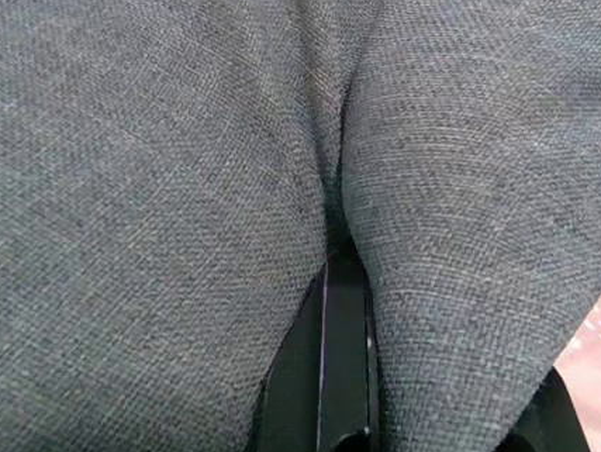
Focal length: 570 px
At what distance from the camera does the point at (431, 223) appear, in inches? roughly 3.0 in
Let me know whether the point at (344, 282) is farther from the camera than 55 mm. yes
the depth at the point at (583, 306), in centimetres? roughly 7.1 cm
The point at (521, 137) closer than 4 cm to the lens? no
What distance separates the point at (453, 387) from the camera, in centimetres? roughly 6.4 cm
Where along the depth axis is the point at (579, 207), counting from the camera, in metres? roughly 0.076 m
